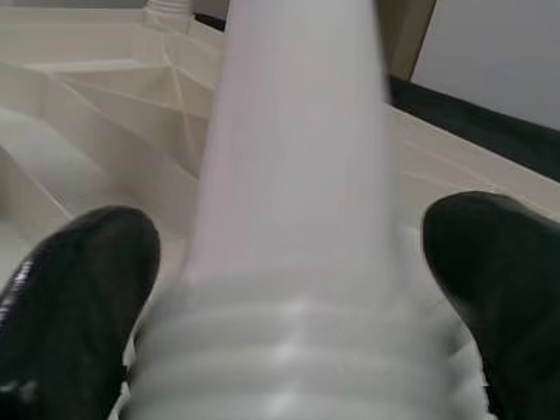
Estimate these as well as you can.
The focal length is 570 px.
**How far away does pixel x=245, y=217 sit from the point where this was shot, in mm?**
85

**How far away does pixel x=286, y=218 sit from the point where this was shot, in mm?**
84

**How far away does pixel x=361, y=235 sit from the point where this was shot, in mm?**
84

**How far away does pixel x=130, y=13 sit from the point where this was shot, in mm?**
491

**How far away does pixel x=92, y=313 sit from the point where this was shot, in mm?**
70

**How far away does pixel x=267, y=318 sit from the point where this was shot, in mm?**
72

